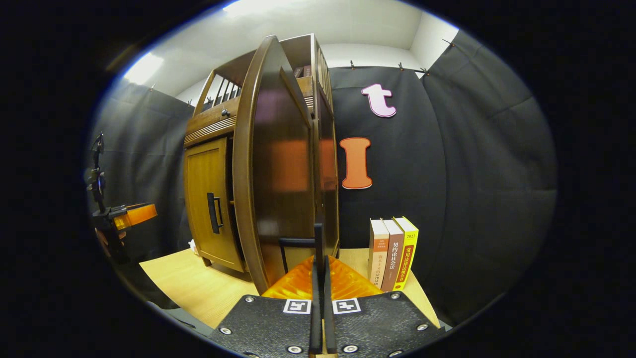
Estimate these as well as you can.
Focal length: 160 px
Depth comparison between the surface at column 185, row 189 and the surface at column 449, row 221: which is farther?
surface at column 449, row 221
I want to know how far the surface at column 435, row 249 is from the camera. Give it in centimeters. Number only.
75.2
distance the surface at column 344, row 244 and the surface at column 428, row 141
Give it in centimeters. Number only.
91.7
